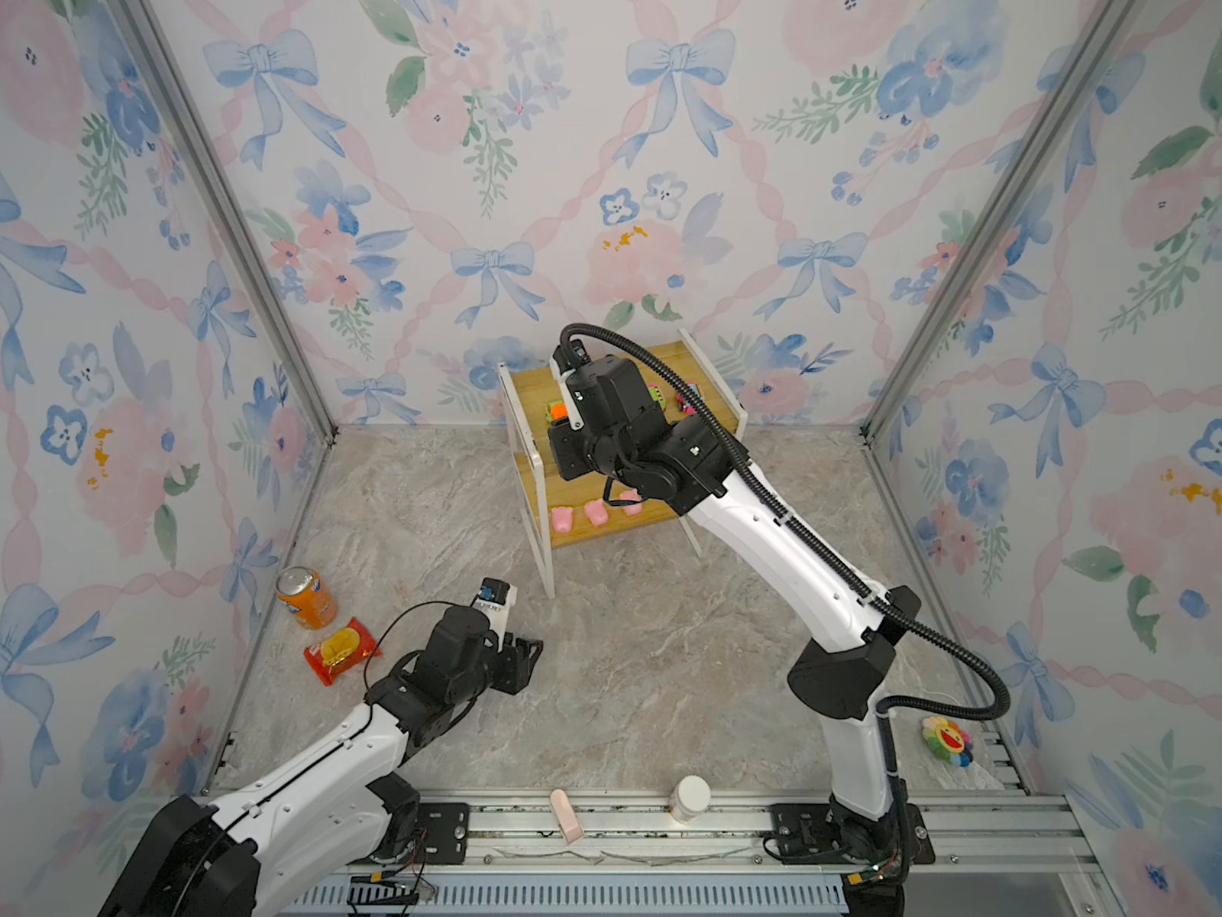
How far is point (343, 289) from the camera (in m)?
1.006
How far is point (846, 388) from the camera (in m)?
1.178
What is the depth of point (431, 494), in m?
1.117
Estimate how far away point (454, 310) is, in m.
1.043
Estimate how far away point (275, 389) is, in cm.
106.9
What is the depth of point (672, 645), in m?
0.926
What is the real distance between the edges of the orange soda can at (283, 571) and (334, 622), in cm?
12.3
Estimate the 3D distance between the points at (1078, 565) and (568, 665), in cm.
71.7
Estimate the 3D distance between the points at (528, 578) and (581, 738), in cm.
28.1
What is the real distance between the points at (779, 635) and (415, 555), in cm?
64.3
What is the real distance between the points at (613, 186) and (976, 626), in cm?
93.3
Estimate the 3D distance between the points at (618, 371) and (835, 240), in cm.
65.6
